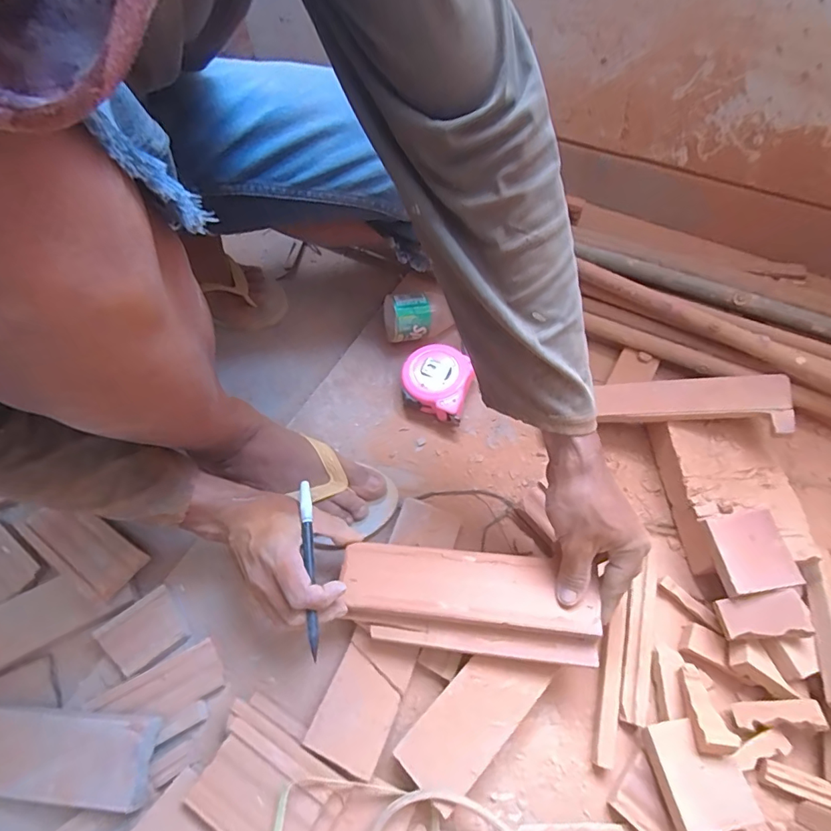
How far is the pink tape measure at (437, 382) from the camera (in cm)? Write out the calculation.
Edges: (440, 343), (440, 421)
Real size across the line of sight ≈ 9.6 cm
Apparent size = 421 - 343 = 78 px
Focal length ≈ 470 px
Depth = focal length × real size / apparent size = 470 × 9.6 / 78 = 57.8 cm
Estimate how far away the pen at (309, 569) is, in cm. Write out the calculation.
Edges: (303, 481), (314, 661)
Real size across the line of sight ≈ 15.8 cm
Apparent size = √((314 - 303)² + (661 - 481)²) = 180 px
Depth = focal length × real size / apparent size = 470 × 15.8 / 180 = 41.3 cm
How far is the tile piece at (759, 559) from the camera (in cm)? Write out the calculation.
Edges: (742, 509), (764, 592)
Real size across the line of sight ≈ 7.7 cm
Apparent size = √((764 - 742)² + (592 - 509)²) = 86 px
Depth = focal length × real size / apparent size = 470 × 7.7 / 86 = 42.1 cm
